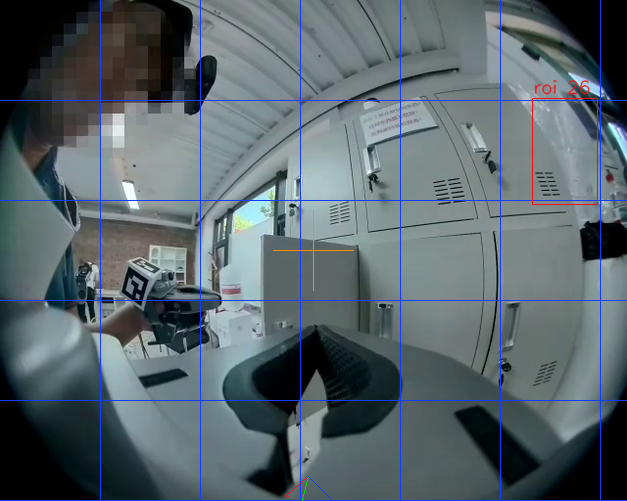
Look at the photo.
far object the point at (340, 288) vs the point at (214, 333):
The point at (214, 333).
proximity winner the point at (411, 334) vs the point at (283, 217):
The point at (411, 334).
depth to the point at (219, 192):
92.1 inches.
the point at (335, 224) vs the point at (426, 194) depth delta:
5.9 inches.
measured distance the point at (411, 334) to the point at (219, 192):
123.4 inches.
